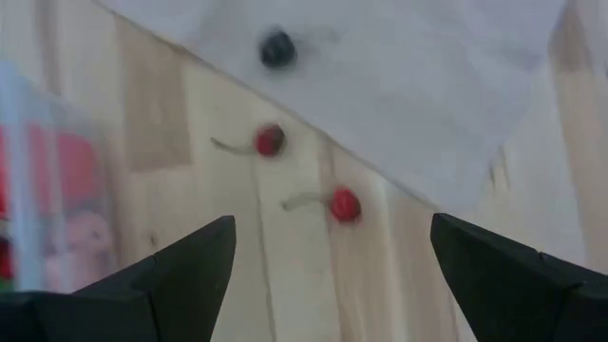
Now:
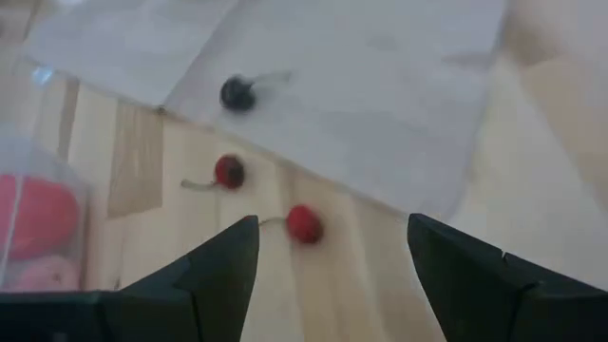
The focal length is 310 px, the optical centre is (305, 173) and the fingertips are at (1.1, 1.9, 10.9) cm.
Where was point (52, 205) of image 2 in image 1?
[77, 163]
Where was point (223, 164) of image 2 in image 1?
[265, 135]
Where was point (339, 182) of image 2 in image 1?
[375, 165]
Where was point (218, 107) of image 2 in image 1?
[251, 58]
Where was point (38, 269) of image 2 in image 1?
[78, 228]
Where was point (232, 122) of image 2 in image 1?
[267, 79]
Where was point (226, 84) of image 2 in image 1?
[270, 37]
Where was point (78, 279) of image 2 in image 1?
[112, 235]
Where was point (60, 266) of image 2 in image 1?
[96, 225]
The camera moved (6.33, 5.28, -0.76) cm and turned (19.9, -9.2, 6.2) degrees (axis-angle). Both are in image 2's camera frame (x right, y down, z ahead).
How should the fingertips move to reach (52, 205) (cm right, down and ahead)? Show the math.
In image 1: (77, 163)
Lens distortion: small
Without the rotation = (77, 163) rotated by (-19.9, 9.2, -6.2) degrees = (141, 291)
Shift in x = 141 - 52 = 89 px
Pixels from centre = 141 - 305 = -164 px
Depth = (focal length * move right - pixels from centre * move ahead) / shift = (310 * 6.33 - (-164) * (-0.76)) / 89 = (1962.3 - 124.64) / 89 = 1837.66 / 89 = 20.6 cm
Right of the camera ≈ -17.0 cm
Down from the camera ≈ 2.2 cm
Offset = (right, down, depth) - fingertips = (-17.0, 2.2, 20.6) - (1.1, 1.9, 10.9) = (-18.1, 0.3, 9.7) cm
Is that point where the fingertips would close? no
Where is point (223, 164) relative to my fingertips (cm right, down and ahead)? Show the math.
In image 1: (265, 135)
Lens distortion: small
Without the rotation = (265, 135) rotated by (-19.9, 9.2, -6.2) degrees = (317, 246)
Shift in x = 317 - 223 = 94 px
Pixels from centre = 317 - 305 = 12 px
Depth = (focal length * move right - pixels from centre * move ahead) / shift = (310 * 6.33 - 12 * (-0.76)) / 94 = (1962.3 - (-9.12)) / 94 = 1971.42 / 94 = 21.0 cm
Right of the camera = (x - centre x) * depth / focal length = (223 - 305) * 21.0 / 310 = -5.6 cm
Down from the camera = (y - centre y) * depth / focal length = (164 - 173) * 21.0 / 310 = -0.6 cm
Offset = (right, down, depth) - fingertips = (-5.6, -0.6, 21.0) - (1.1, 1.9, 10.9) = (-6.7, -2.5, 10.1) cm
Is that point where the fingertips would close? no
